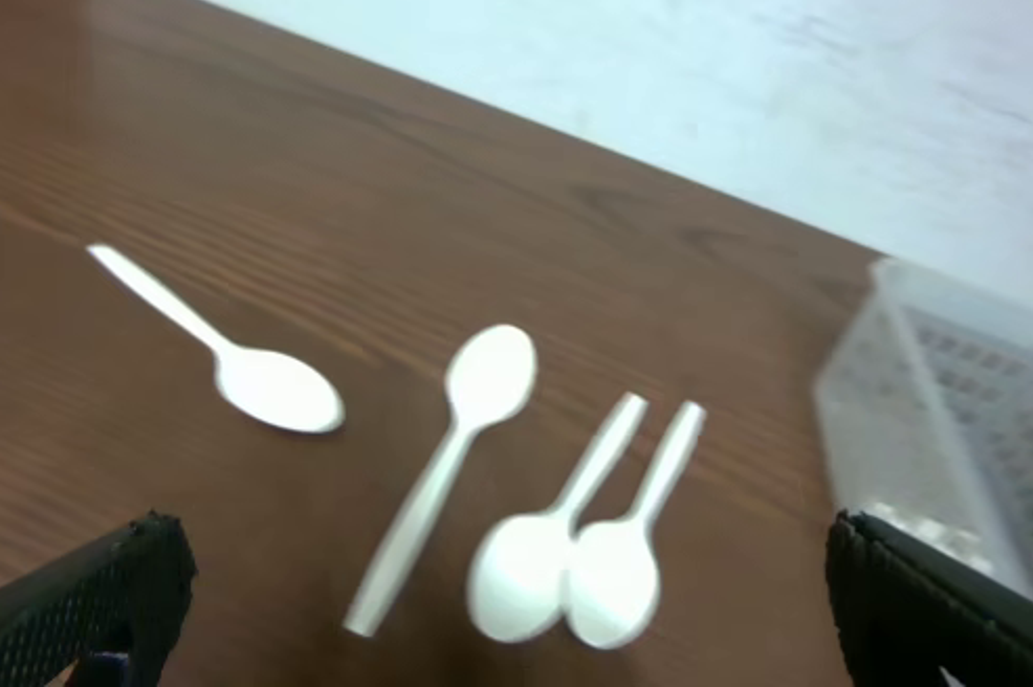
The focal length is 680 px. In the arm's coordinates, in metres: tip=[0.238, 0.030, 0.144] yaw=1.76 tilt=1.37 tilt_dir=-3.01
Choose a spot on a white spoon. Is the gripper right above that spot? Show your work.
White spoon: pixel (518, 570)
Where the gripper would land: below the image
Offset right in the image ≈ 0.049 m
Offset up in the image ≈ 0.086 m
Image right, in the arm's axes = (cos(yaw), sin(yaw)) = (cos(1.76), sin(1.76)) = (-0.188, 0.982)
Image up, in the arm's axes = (-sin(yaw), cos(yaw)) = (-0.982, -0.188)
Move = offset right · image right + offset up · image up = 0.049 · (-0.188, 0.982) + 0.086 · (-0.982, -0.188) = (-0.094, 0.032) m
Goal = tip + move = (0.238, 0.030) + (-0.094, 0.032) = (0.144, 0.062) m
Distance to move = √((-0.094)² + 0.032²) = 0.099 m
Lined up (within 0.02 m)? 0.099 ≥ 0.02, so no
